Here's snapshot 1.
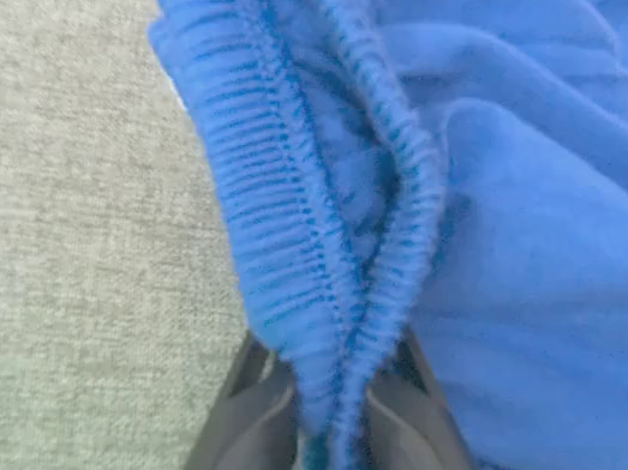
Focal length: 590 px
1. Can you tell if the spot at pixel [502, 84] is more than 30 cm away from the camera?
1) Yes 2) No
2
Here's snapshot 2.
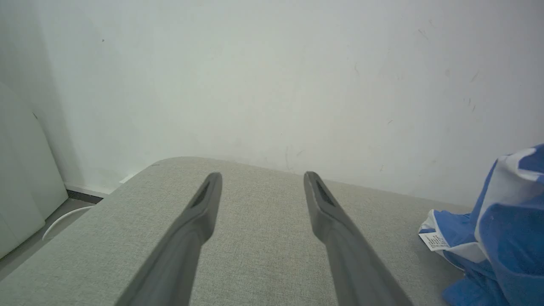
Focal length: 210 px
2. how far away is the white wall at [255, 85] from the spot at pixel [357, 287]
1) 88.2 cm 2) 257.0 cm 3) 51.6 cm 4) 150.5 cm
3
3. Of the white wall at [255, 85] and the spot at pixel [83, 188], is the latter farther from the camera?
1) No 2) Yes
2
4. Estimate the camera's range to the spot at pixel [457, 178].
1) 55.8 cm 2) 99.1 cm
1
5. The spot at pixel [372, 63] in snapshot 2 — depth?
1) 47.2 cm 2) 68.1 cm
1
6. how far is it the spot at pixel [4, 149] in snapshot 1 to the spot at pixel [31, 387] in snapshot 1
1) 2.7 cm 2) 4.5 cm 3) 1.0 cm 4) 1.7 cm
2
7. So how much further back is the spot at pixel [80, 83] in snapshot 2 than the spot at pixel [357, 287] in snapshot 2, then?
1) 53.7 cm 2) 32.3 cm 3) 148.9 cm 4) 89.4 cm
1
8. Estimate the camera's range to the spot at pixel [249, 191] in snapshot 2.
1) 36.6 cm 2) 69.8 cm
1
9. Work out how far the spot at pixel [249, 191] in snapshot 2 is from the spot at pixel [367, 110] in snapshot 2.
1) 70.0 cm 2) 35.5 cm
2
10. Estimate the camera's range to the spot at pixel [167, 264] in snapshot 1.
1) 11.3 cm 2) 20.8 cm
1
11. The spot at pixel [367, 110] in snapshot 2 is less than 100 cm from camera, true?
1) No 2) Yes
2
